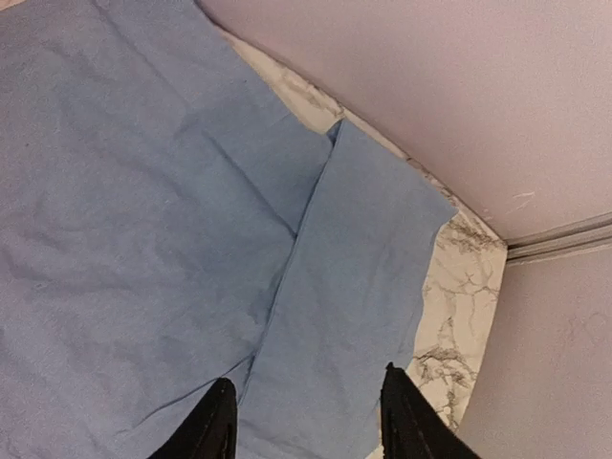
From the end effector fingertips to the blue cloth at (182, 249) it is 8.4 inches.
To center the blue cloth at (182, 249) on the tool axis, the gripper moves 4.0 inches left and 2.0 inches down.
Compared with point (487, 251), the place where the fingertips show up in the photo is lower.
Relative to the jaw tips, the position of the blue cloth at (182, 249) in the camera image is higher.
